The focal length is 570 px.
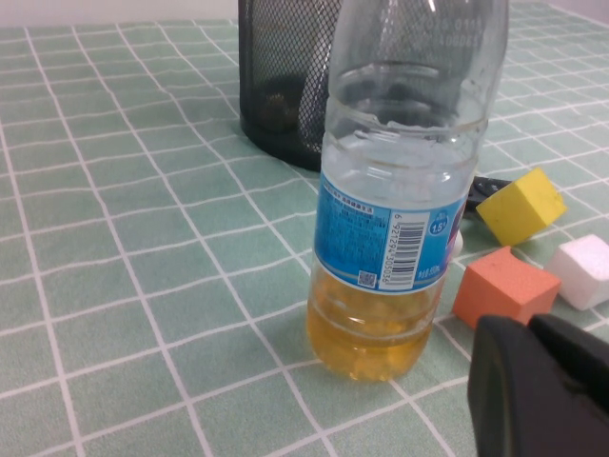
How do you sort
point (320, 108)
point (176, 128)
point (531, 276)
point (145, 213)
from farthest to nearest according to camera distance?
point (176, 128) → point (320, 108) → point (145, 213) → point (531, 276)

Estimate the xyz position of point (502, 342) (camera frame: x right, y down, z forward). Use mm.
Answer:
(34, 18, 96)

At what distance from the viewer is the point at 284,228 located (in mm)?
374

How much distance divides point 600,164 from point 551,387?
0.474m

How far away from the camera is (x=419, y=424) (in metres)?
0.260

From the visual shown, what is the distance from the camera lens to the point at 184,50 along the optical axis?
0.625m

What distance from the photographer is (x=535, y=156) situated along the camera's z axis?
0.494 m

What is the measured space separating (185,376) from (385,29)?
17.8 cm

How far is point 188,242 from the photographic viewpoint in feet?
1.164

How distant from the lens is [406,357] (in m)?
0.272

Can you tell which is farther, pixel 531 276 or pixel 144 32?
pixel 144 32

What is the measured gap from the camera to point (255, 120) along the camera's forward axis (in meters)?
0.453

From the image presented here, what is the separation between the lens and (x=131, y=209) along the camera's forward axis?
1.239ft

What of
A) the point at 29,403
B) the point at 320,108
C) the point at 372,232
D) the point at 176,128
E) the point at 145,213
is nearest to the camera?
the point at 372,232

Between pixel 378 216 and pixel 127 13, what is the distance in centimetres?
57.1

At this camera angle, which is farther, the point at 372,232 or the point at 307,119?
the point at 307,119

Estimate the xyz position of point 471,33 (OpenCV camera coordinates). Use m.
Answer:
(0.056, -0.066, 0.189)

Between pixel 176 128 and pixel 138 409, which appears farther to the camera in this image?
pixel 176 128

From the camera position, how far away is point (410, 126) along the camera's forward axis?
203 millimetres

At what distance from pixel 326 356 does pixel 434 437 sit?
5.9cm

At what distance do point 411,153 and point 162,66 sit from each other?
442 mm

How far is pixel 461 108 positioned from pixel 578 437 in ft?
0.498

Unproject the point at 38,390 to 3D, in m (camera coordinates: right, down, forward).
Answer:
(-0.118, 0.069, 0.260)
